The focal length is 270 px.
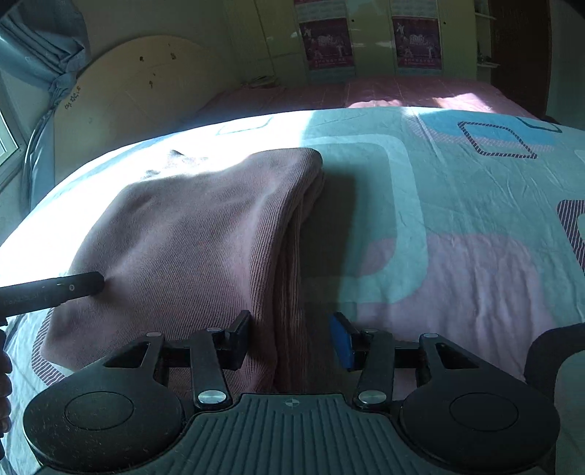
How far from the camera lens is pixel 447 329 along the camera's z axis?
146 mm

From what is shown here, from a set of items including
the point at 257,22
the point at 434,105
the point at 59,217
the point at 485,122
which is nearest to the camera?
the point at 485,122

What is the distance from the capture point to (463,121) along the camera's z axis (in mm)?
333

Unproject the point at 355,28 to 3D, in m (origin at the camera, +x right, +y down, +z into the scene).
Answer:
(0.506, -1.777, 1.586)

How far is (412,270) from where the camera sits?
0.185m

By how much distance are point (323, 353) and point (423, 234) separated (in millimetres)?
127

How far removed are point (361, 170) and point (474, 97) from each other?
1.276 m

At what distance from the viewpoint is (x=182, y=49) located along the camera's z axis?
4.084ft

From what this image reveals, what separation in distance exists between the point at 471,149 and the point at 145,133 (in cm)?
132.6

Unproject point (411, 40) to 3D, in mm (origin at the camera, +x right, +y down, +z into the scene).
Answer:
(962, -1702, 1535)

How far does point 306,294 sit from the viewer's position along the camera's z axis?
0.191m

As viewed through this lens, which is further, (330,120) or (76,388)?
(330,120)

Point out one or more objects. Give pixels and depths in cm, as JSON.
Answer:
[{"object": "cream headboard", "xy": [139, 95], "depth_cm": 101.6}]

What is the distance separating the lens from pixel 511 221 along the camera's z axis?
0.190 m

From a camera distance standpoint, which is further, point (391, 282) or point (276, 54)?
point (276, 54)

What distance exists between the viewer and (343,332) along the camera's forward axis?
0.347 ft

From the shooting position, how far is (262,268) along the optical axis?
0.123m

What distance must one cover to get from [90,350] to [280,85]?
250.7 centimetres
